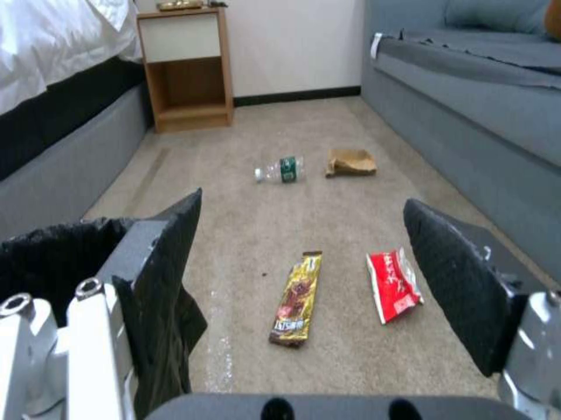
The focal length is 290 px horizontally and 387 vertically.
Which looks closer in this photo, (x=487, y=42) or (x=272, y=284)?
(x=272, y=284)

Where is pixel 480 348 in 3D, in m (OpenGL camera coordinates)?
(0.061, -0.032, -0.085)

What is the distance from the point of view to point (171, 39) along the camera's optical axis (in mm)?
1384

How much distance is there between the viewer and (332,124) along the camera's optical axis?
58.57 inches

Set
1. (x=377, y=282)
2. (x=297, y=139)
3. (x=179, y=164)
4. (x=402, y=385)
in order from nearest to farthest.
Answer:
(x=402, y=385)
(x=377, y=282)
(x=179, y=164)
(x=297, y=139)

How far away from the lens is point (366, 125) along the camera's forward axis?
4.776 feet

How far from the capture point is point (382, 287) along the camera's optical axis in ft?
2.041

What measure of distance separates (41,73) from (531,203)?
124.6cm

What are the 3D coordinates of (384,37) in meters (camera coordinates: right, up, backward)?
(0.506, 0.619, -1.366)

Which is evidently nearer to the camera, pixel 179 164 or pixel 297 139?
pixel 179 164

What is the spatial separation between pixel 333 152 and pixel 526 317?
3.256ft

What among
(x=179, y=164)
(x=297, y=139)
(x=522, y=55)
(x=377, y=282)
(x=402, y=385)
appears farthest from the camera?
(x=297, y=139)

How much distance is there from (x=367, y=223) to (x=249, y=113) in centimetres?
108.9

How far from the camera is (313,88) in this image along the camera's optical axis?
6.064 feet

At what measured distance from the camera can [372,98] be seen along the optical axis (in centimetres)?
162.8

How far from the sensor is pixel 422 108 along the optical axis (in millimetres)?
1072

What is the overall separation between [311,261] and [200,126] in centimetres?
109.5

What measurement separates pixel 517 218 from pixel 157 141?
57.11 inches

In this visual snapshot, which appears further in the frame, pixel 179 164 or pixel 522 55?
pixel 179 164

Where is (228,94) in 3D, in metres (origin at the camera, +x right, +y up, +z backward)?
(-0.280, 0.475, -1.582)

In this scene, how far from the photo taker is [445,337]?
0.544m

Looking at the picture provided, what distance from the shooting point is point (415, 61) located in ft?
3.548

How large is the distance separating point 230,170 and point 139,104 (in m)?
0.669
